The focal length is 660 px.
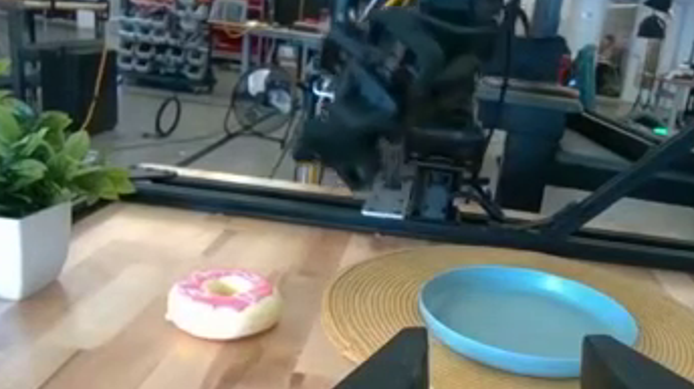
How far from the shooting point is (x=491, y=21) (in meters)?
0.601

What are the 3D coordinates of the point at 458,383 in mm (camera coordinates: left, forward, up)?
(-74, 418, -125)

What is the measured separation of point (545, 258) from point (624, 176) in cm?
13.2

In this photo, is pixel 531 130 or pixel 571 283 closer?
pixel 571 283

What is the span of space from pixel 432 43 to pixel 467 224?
21.8 centimetres

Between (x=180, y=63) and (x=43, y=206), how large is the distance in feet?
13.849

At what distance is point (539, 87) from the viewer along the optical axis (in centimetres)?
105.9

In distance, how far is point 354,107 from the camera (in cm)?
57.0

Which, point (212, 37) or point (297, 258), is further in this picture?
point (212, 37)

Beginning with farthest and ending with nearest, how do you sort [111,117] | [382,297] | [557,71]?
[111,117] > [557,71] > [382,297]

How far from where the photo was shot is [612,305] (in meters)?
0.529

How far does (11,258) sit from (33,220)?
0.097ft

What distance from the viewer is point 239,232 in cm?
63.9

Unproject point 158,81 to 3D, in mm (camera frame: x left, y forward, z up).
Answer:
(1198, 4574, 724)

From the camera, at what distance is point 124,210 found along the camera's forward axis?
2.171 ft

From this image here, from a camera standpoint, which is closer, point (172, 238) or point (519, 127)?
point (172, 238)

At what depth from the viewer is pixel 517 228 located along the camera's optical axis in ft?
2.323

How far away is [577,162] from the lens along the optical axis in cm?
96.9

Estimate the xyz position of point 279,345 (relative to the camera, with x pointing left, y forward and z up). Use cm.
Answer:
(4.4, 44.3, -10.1)

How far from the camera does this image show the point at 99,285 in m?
0.500

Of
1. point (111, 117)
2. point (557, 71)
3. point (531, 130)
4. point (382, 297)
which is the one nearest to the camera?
point (382, 297)

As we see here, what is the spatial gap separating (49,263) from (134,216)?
0.451ft

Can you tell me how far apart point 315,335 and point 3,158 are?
0.230 meters
